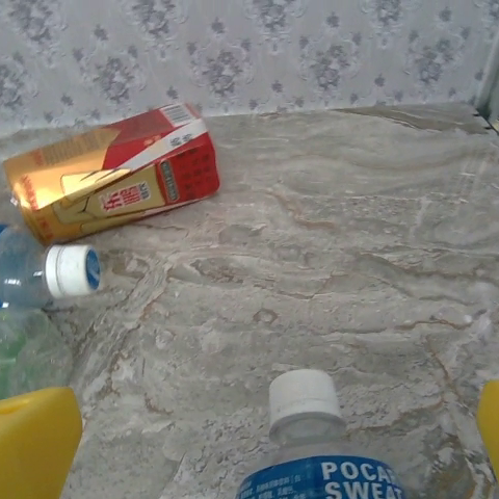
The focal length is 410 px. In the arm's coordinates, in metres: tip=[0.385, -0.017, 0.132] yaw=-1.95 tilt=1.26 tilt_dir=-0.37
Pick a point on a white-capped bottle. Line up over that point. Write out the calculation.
White-capped bottle: at (315, 448)
Where the gripper would land: (284, 483)
Offset right in the picture ~ 0.011 m
Offset up in the picture ~ 0.012 m
Picture right, in the arm's axes = (cos(yaw), sin(yaw)) = (cos(-1.95), sin(-1.95)) = (-0.370, -0.929)
Picture up, in the arm's axes = (-sin(yaw), cos(yaw)) = (0.929, -0.370)
Move = offset right * picture right + offset up * picture up = 0.011 * (-0.370, -0.929) + 0.012 * (0.929, -0.370) = (0.007, -0.015) m
Target = tip + move = (0.385, -0.017) + (0.007, -0.015) = (0.392, -0.032) m
Distance to move = sqrt(0.007**2 + (-0.015)**2) = 0.017 m
Lined up to begin with (within 0.02 m)? 0.017 < 0.02, so yes
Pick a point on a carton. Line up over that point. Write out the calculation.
Carton: at (112, 172)
Where the gripper would land: (284, 483)
Offset right in the picture ~ -0.111 m
Offset up in the picture ~ 0.193 m
Picture right, in the arm's axes = (cos(yaw), sin(yaw)) = (cos(-1.95), sin(-1.95)) = (-0.370, -0.929)
Picture up, in the arm's axes = (-sin(yaw), cos(yaw)) = (0.929, -0.370)
Move = offset right * picture right + offset up * picture up = -0.111 * (-0.370, -0.929) + 0.193 * (0.929, -0.370) = (0.220, 0.032) m
Target = tip + move = (0.385, -0.017) + (0.220, 0.032) = (0.605, 0.015) m
Distance to move = sqrt(0.220**2 + 0.032**2) = 0.222 m
Lined up to begin with (within 0.02 m)? 0.222 >= 0.02, so no
